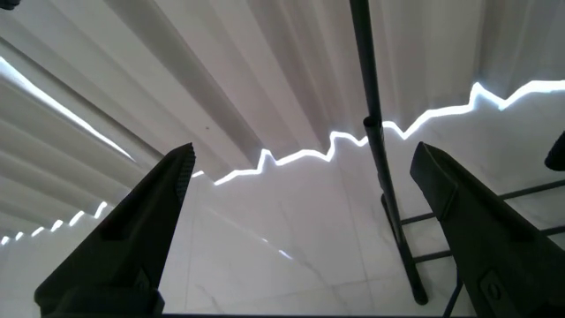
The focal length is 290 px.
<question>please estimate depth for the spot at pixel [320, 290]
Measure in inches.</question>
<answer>about 41.5 in</answer>
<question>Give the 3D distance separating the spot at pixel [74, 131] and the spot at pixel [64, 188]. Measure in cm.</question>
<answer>about 51.0 cm</answer>
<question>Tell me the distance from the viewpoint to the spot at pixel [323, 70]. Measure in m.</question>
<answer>about 1.085 m</answer>
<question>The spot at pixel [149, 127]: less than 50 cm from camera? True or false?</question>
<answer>false</answer>
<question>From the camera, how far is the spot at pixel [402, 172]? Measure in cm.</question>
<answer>about 116.7 cm</answer>
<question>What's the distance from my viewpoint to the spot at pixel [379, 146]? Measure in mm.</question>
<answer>about 518 mm</answer>
